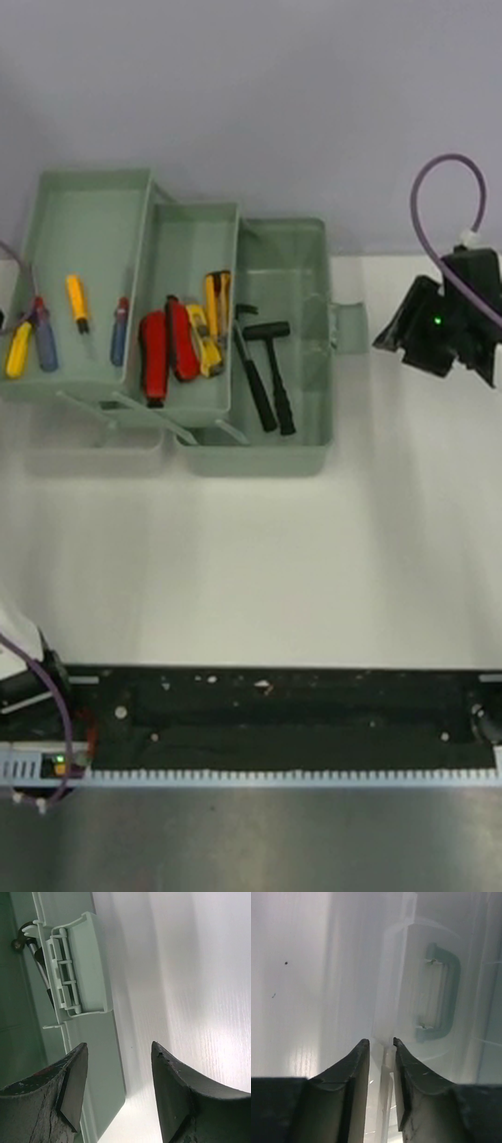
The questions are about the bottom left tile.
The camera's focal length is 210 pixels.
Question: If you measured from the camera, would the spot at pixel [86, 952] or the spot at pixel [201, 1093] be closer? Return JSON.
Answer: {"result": "spot at pixel [201, 1093]"}

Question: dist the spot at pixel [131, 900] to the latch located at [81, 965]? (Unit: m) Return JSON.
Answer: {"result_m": 0.13}

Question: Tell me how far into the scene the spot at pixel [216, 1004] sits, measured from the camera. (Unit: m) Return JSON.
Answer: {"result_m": 0.23}

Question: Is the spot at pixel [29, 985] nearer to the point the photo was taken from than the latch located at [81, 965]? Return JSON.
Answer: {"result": false}

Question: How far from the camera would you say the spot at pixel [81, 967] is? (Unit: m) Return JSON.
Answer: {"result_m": 0.20}

